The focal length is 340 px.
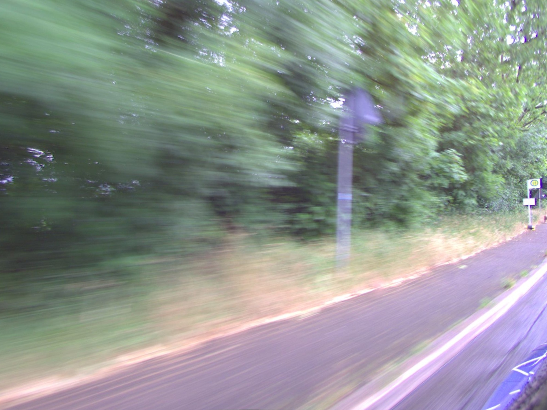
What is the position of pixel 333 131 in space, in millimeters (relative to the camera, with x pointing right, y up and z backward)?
(1133, 1352, -6529)

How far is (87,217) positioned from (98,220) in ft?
0.42

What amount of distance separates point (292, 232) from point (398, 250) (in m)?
2.78

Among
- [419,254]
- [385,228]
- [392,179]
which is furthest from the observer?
[392,179]

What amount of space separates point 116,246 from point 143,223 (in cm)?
41

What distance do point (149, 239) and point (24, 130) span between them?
1.98 meters

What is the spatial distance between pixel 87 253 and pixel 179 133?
191 centimetres

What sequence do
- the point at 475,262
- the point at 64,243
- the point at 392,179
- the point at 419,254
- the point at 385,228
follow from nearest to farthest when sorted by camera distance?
the point at 64,243 → the point at 419,254 → the point at 475,262 → the point at 385,228 → the point at 392,179

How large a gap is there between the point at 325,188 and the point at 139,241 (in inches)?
191

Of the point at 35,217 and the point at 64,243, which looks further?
the point at 64,243

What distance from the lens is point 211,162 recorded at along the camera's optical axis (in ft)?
13.3

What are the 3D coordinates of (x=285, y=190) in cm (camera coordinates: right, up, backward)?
(28, 33, -810)

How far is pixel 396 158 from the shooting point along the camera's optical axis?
853 cm

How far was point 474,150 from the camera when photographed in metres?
12.2

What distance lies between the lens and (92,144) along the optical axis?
2.37m

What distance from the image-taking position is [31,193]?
9.58 ft

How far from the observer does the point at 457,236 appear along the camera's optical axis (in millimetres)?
9027

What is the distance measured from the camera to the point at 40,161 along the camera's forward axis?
9.94 feet

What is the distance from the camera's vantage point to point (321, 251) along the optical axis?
780 centimetres

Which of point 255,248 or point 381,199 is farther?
point 381,199

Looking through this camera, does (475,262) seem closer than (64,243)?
No

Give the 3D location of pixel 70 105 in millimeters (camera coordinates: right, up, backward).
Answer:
(-1390, 654, -2226)

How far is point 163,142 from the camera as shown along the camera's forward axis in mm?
3172
